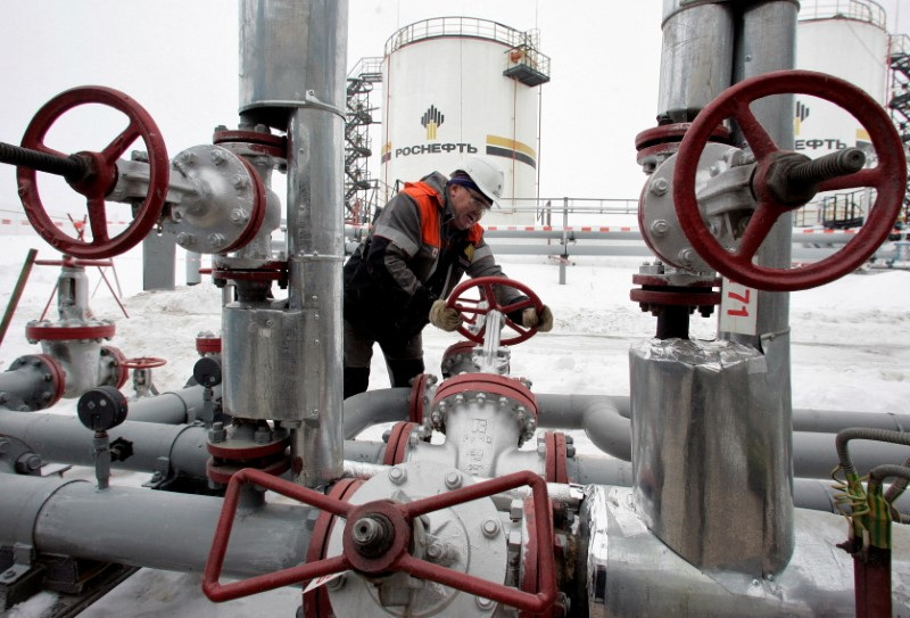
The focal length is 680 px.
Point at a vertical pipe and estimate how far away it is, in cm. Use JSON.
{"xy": [319, 286], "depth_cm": 203.7}
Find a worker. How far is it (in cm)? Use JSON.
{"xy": [421, 271], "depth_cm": 356.1}
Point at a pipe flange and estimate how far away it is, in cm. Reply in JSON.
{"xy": [217, 202], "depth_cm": 185.0}
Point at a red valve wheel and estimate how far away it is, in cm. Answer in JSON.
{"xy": [97, 175], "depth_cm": 159.4}
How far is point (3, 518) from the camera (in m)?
2.086
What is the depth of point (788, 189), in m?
1.287
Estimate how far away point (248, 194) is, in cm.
188.6
